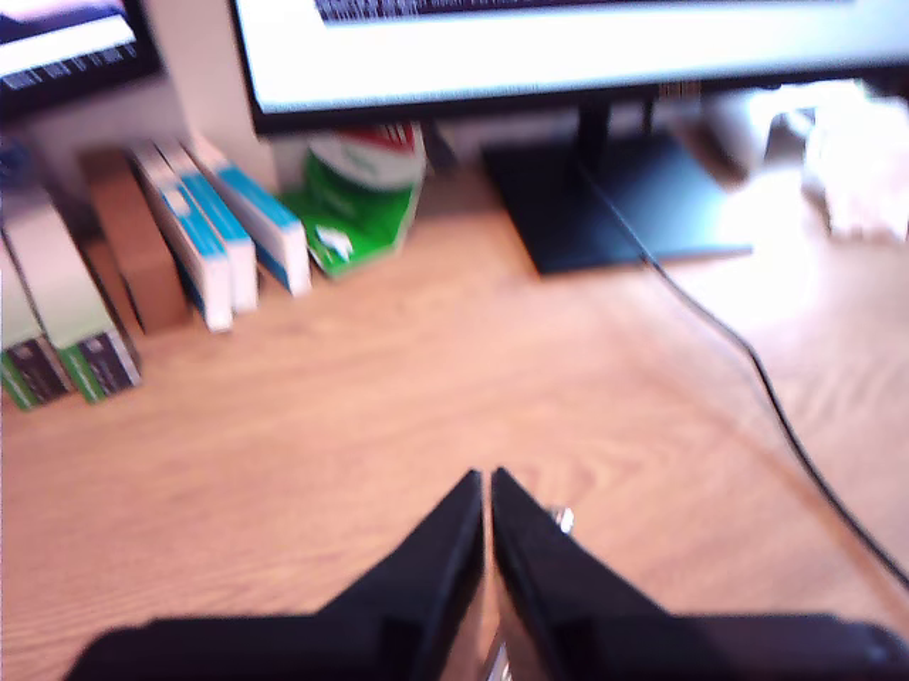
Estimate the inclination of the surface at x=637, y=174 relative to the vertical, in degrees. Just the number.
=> 90
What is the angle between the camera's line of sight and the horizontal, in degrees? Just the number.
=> 46
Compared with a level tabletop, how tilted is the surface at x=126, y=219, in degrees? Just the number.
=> 2
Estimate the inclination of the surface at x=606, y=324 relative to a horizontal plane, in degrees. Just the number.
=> 0
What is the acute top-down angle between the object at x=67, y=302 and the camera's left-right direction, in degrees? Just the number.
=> 55
